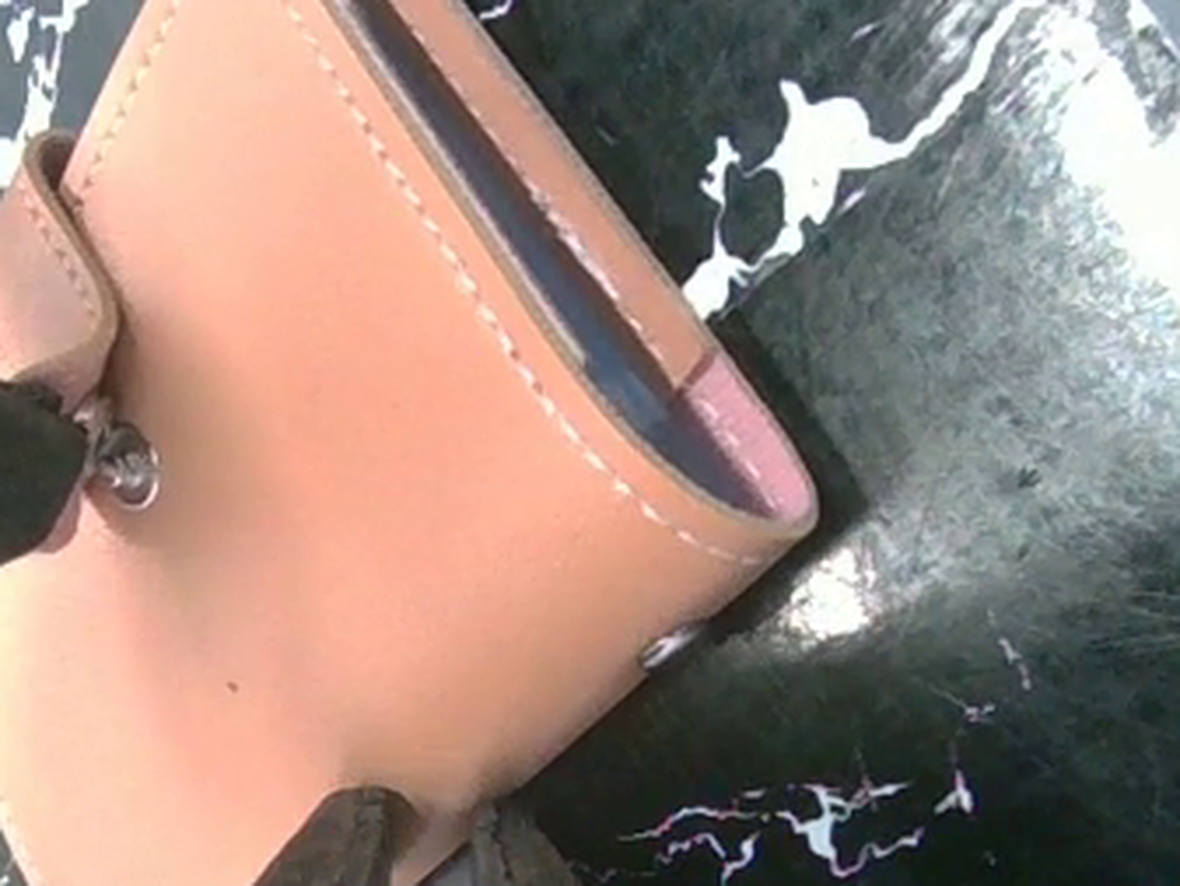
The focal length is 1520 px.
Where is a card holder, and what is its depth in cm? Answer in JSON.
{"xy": [316, 267], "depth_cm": 13.0}
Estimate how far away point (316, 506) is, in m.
0.136
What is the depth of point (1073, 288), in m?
0.105
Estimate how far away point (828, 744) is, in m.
0.126
